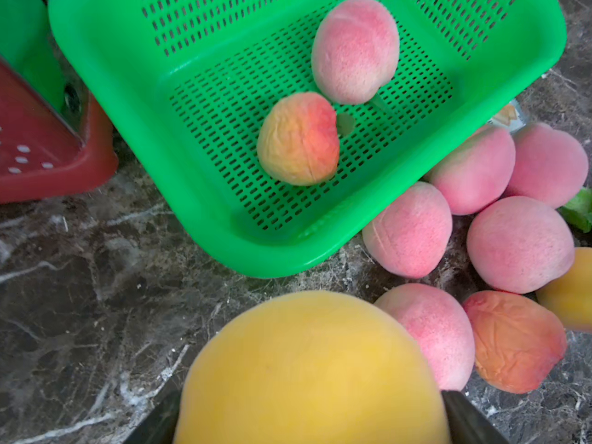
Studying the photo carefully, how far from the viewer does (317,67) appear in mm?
289

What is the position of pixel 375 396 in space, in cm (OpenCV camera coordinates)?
(1.8, 3.6, 6.7)

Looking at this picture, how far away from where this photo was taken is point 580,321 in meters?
0.251

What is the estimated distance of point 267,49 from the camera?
33.6 cm

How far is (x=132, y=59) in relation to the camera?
0.271 metres

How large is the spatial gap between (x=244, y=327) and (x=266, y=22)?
1.133ft

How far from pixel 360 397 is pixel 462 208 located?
0.249 meters

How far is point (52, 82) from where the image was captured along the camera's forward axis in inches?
8.61

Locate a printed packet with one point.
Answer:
[507,117]

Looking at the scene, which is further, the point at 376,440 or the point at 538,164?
the point at 538,164

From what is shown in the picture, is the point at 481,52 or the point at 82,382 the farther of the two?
the point at 481,52

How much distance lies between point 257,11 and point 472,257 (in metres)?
0.314

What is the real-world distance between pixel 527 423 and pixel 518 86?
0.923 feet

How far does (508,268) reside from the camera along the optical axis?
0.240 m

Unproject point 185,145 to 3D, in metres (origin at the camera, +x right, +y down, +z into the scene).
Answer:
(-0.102, -0.067, 0.297)

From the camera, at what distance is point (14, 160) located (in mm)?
226

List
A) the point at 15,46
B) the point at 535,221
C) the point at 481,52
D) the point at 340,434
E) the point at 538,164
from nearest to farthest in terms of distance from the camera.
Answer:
the point at 340,434
the point at 15,46
the point at 535,221
the point at 538,164
the point at 481,52

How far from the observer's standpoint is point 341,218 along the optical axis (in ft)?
0.657
